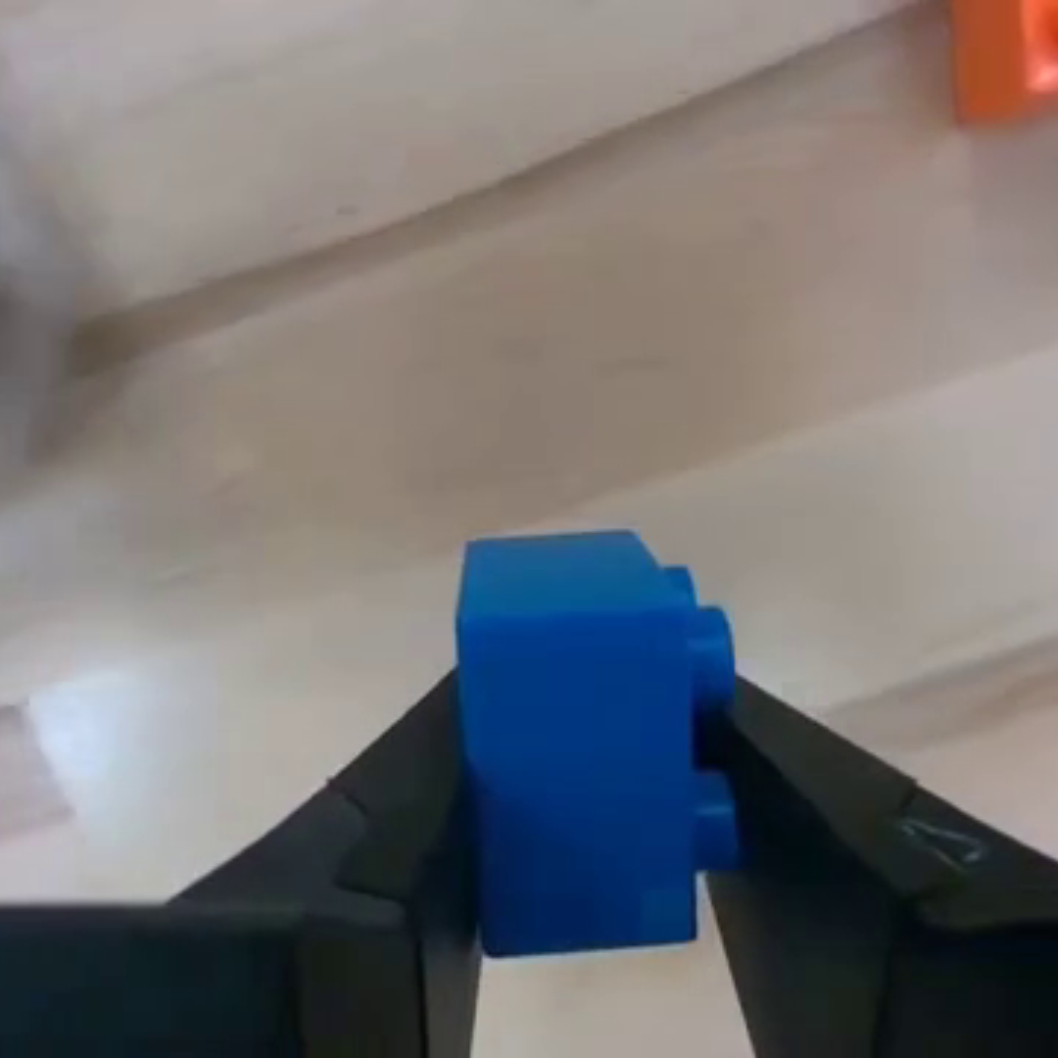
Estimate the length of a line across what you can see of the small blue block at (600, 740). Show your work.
Actual span ≈ 2.0 cm
Edge pixels: (461, 750), (693, 735)
Span in pixels = sqrt((693 - 461)^2 + (750 - 735)^2) = 232 px
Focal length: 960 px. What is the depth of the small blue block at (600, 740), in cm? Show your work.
Depth = focal length * actual span / span in pixels = 960 * 2.0 / 232 = 8.3 cm
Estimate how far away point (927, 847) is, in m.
0.06
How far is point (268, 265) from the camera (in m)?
0.14
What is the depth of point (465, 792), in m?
0.08
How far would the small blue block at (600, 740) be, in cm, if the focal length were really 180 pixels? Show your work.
Depth = focal length * actual span / span in pixels = 180 * 2.0 / 232 = 1.6 cm
